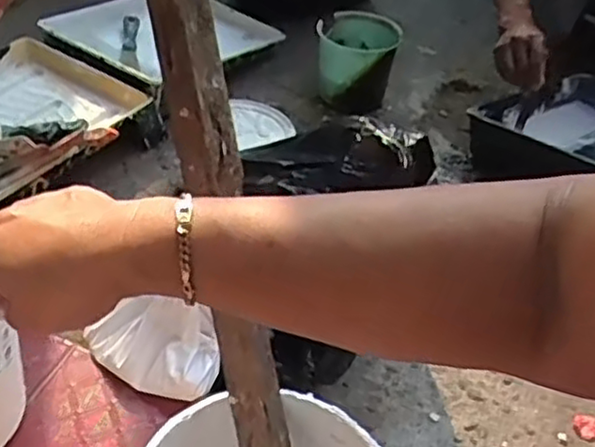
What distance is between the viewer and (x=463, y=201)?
1.107 feet

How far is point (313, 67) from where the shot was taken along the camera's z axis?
119.9 cm

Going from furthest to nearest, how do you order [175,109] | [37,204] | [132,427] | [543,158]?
[543,158] > [132,427] > [175,109] > [37,204]

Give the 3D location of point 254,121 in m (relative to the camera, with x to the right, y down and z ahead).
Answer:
(-0.069, -0.161, 1.120)

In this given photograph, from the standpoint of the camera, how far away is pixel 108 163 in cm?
101.2

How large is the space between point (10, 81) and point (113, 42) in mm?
193

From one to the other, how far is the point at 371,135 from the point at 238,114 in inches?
16.36

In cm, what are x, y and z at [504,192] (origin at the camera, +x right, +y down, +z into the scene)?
(10.0, -1.5, 34.3)

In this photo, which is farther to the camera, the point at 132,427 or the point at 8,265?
the point at 132,427

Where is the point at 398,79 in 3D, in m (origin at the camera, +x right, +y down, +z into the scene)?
(0.175, -0.249, 1.234)

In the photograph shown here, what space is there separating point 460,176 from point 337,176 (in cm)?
42.9

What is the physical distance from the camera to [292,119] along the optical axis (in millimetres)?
1118

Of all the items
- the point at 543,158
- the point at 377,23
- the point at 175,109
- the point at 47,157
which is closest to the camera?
the point at 175,109

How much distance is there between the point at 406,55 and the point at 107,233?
3.503ft

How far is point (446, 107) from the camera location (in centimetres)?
123.0

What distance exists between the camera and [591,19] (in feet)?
4.759

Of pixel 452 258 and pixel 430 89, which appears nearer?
pixel 452 258

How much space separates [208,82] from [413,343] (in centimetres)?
23.0

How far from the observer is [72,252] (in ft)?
1.099

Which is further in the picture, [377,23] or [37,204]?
[377,23]

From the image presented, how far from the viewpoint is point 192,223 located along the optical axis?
33.6 centimetres

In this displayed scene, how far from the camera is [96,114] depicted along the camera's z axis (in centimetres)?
105.1

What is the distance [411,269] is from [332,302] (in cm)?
4.3
